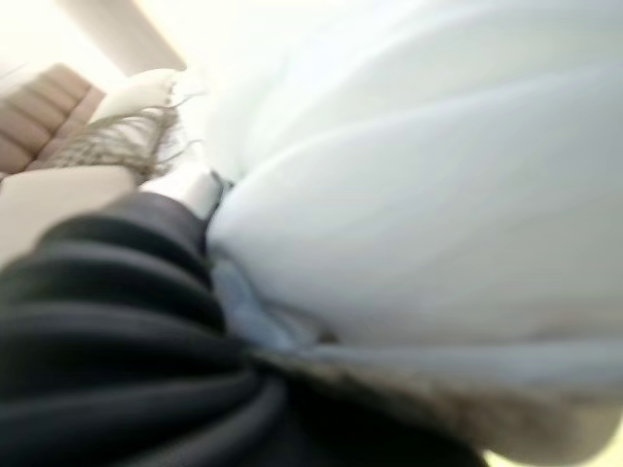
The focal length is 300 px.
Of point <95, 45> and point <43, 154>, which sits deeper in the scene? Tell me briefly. I think point <95, 45>.
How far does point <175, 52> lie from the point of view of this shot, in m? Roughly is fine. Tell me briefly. About 2.8 meters from the camera.
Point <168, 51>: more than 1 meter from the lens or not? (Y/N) Y.
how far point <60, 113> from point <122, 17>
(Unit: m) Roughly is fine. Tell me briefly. I get 1.3 meters.
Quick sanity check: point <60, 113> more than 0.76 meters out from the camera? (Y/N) Y.
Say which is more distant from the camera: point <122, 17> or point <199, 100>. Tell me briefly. Farther: point <122, 17>
